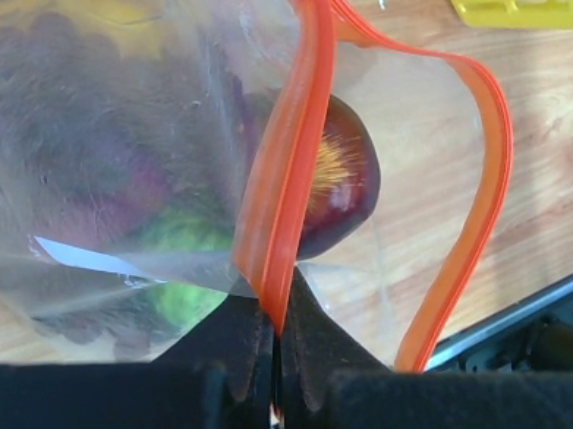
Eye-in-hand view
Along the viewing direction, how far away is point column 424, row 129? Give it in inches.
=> 17.9
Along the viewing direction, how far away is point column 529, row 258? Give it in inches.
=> 21.4
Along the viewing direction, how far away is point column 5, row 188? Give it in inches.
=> 11.8
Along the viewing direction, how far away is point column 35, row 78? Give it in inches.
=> 11.9
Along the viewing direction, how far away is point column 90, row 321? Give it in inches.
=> 13.0
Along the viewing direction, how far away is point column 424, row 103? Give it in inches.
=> 17.8
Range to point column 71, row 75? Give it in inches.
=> 12.1
